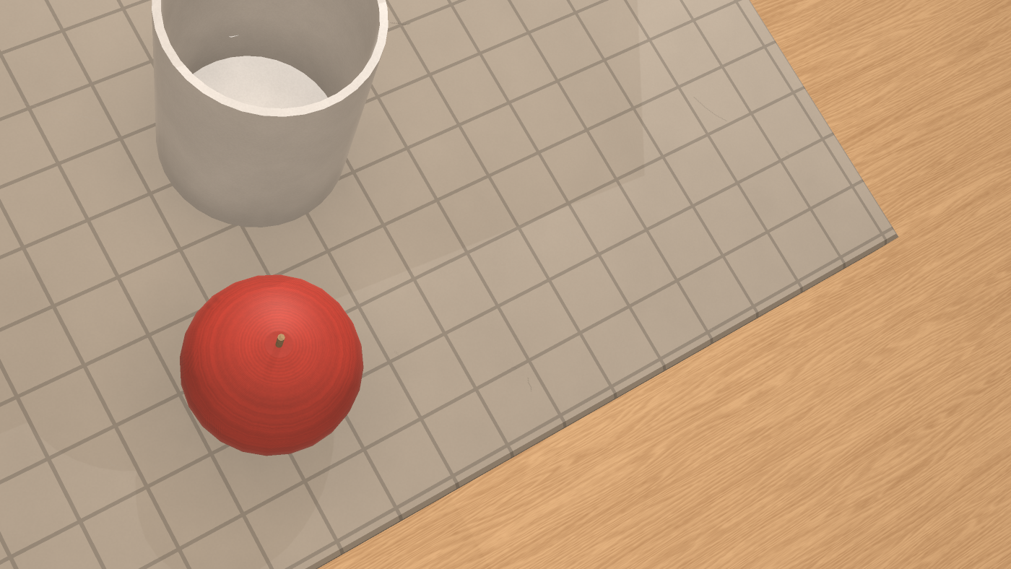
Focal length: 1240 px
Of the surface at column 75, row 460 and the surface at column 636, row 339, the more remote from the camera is the surface at column 636, row 339.
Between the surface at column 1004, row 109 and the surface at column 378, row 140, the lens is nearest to the surface at column 378, row 140.
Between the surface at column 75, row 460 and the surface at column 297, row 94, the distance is eighteen centimetres.
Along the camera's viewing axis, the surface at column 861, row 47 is one hundred forty-two centimetres out.
